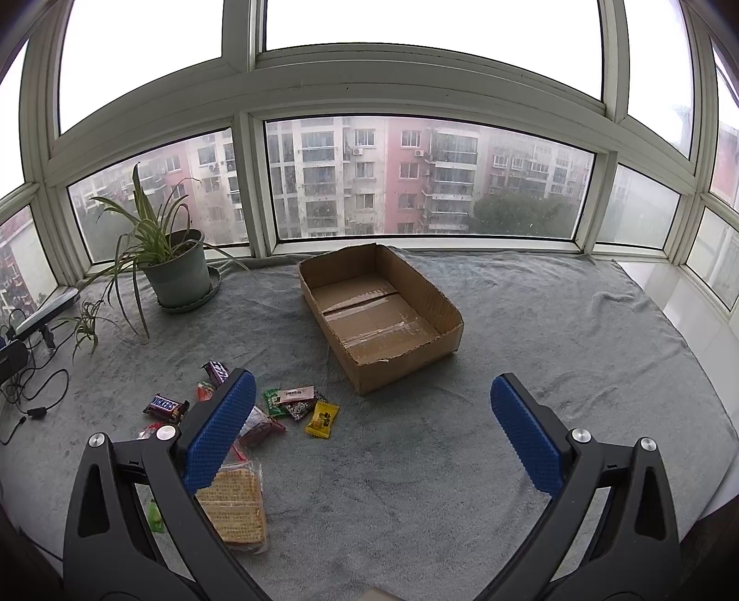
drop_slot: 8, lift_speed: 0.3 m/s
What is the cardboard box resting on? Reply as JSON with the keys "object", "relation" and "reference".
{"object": "cardboard box", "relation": "on", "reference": "grey cloth"}
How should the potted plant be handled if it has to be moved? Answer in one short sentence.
Hold it by the pot and keep it upright, without pulling on the leaves.
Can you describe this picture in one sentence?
A two-fingered gripper with blue pads is held over a grey cloth by some windows, with wrapped snacks, an open cardboard box and a potted plant in view.
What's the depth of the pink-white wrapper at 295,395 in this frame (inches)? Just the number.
12.9
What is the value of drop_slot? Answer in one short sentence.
The drop_slot value is 8.
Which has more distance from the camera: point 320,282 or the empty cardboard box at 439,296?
point 320,282
